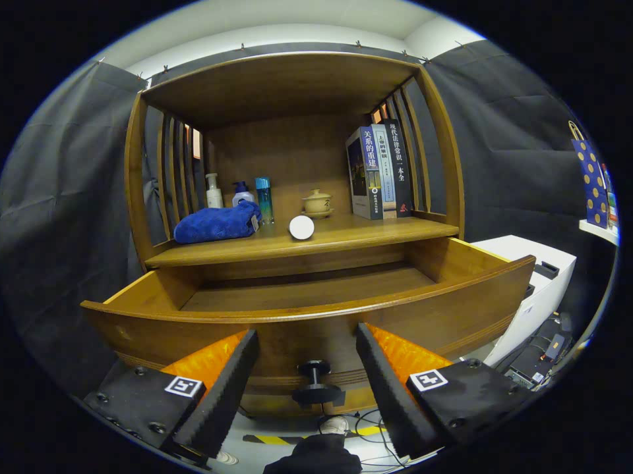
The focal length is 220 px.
**Verify: the worktop located at [337, 238] has smaller depth from the camera than the spot at [407, 248].**
yes

**The worktop located at [337, 238] to the spot at [256, 158], how far?**
464mm

**If I'm looking through this camera, how far away is the spot at [430, 168]?**
1115mm

